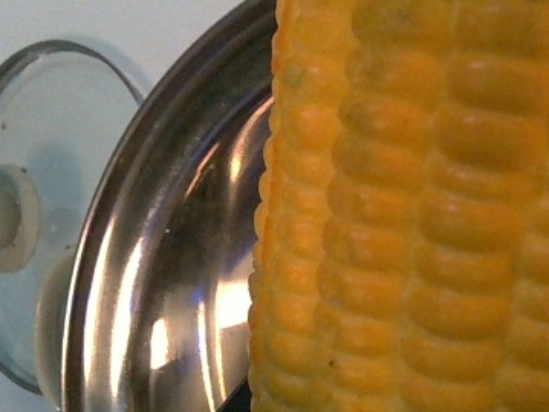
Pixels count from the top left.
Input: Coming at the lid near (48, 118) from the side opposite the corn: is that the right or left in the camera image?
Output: left
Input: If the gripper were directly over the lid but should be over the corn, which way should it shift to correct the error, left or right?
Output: right
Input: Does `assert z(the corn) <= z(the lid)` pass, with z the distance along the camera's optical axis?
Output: yes
